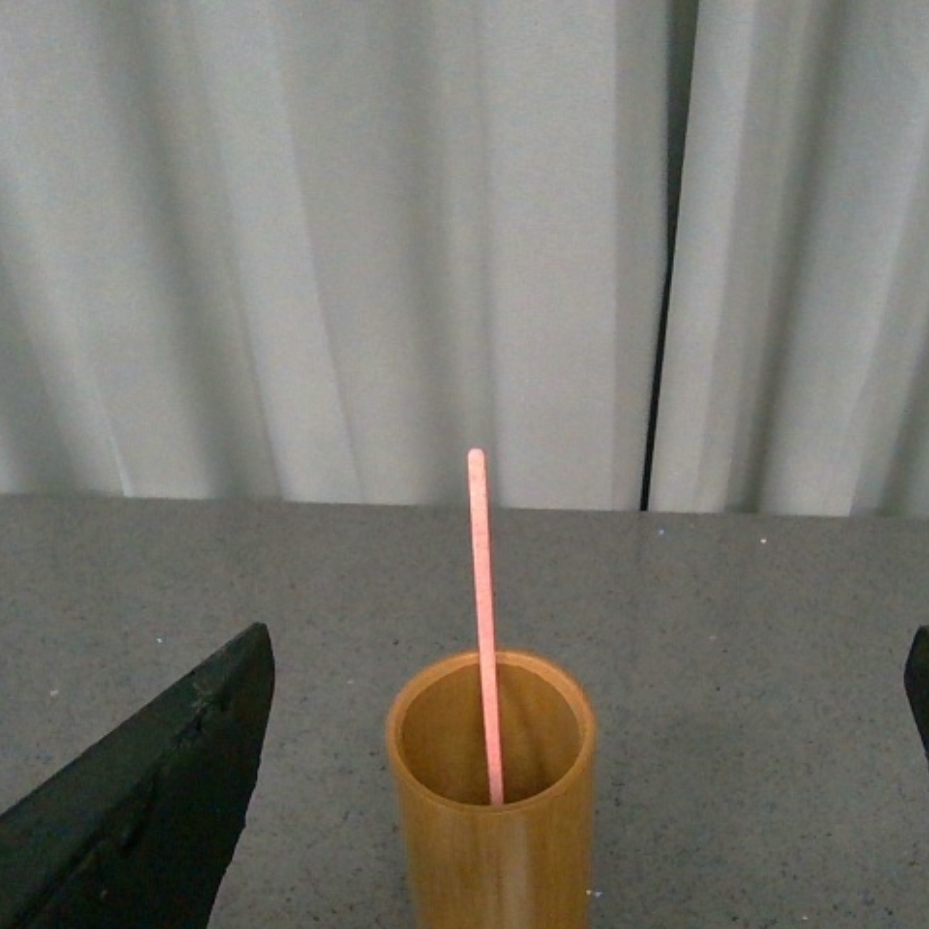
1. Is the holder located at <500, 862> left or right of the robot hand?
Left.
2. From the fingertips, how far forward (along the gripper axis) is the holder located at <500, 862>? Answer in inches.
3.4 inches.
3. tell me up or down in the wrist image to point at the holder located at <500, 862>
Down.
